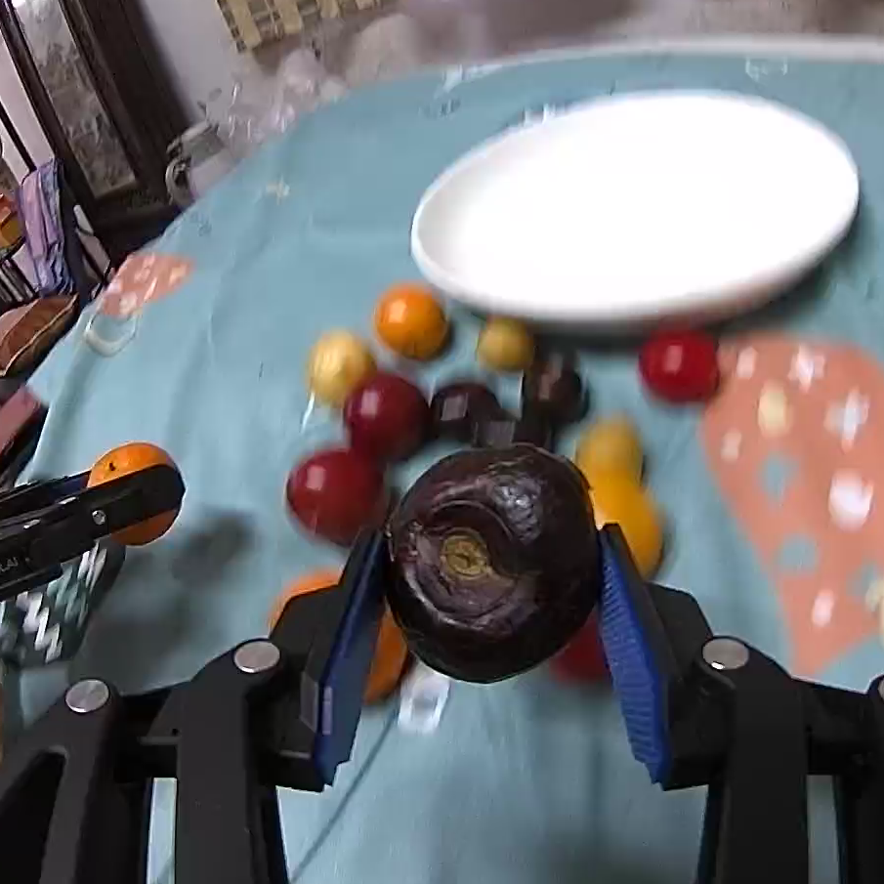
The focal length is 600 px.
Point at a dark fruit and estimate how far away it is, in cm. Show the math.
Position in the image: (493, 547)
Edges: (392, 567), (598, 560)
Size in the image = sqrt((598 - 392)^2 + (567 - 560)^2) = 206 px
True size ≈ 3.9 cm
Distance = focal length * true size / size in the image = 600 * 3.9 / 206 = 11.4 cm
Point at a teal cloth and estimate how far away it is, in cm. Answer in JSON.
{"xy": [499, 864], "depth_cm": 13.2}
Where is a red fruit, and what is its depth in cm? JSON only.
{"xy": [336, 499], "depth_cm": 21.9}
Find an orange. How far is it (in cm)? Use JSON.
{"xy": [124, 459], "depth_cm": 21.6}
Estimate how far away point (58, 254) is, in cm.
158.8
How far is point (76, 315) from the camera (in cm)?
165.3
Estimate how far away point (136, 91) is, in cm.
126.2
